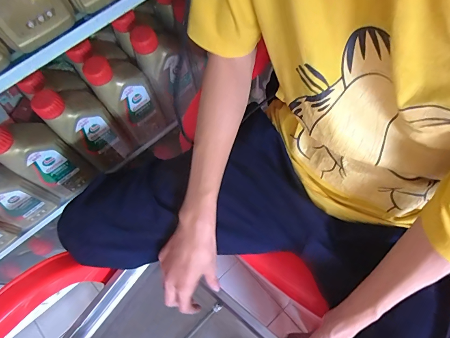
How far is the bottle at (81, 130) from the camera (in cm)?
60.4
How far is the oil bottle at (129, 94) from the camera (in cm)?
62.7
